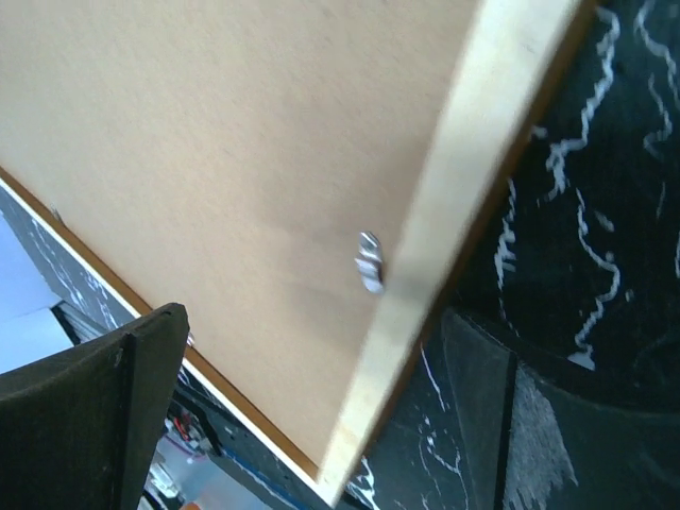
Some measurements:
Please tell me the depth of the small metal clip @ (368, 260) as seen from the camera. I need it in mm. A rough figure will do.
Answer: 161
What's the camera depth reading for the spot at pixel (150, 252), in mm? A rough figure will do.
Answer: 299
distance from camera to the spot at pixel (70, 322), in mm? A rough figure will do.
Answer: 718
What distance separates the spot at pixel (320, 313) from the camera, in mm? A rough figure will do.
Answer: 200
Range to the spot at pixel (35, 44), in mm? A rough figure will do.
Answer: 252
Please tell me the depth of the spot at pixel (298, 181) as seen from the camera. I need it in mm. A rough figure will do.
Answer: 165
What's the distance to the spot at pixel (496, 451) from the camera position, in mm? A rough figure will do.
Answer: 102
